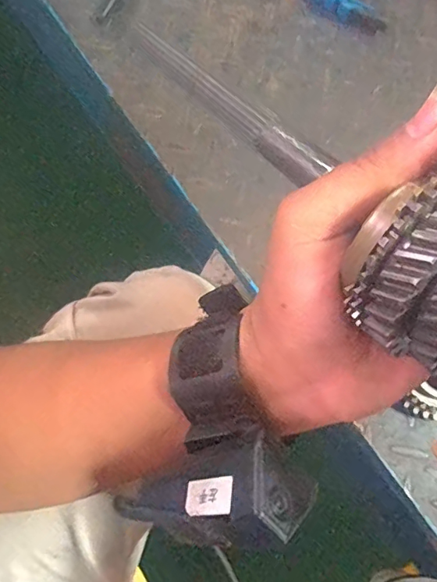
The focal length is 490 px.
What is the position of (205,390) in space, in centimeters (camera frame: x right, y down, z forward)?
(-0.5, 4.1, 20.6)

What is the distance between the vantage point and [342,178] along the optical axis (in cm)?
17.2

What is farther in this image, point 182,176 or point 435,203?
point 182,176

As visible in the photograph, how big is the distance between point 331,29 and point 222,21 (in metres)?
0.092

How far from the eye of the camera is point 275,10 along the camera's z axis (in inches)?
15.77

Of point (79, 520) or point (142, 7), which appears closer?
point (79, 520)

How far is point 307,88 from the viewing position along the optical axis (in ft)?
1.289

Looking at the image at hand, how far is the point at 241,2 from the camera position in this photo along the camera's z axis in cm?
40.3

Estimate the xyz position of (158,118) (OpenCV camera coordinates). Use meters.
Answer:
(-0.048, -0.139, 0.387)

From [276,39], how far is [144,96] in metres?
0.123

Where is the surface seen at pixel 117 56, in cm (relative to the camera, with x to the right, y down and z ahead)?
(-8.5, -19.7, 40.2)

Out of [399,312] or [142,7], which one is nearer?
[399,312]

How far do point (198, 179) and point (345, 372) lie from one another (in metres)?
0.233

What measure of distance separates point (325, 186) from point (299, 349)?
0.062 metres

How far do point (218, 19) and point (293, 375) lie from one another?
0.338 meters

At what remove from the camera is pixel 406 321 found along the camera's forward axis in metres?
0.154

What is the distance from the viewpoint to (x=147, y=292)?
333mm

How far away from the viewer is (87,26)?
1.336ft

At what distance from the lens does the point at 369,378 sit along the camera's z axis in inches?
7.63

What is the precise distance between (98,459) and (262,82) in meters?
0.308

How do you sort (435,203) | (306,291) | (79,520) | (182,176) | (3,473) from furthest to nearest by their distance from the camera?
1. (182,176)
2. (79,520)
3. (3,473)
4. (306,291)
5. (435,203)

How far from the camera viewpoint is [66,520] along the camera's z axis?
13.44 inches

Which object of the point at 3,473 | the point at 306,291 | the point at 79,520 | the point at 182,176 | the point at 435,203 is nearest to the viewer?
the point at 435,203
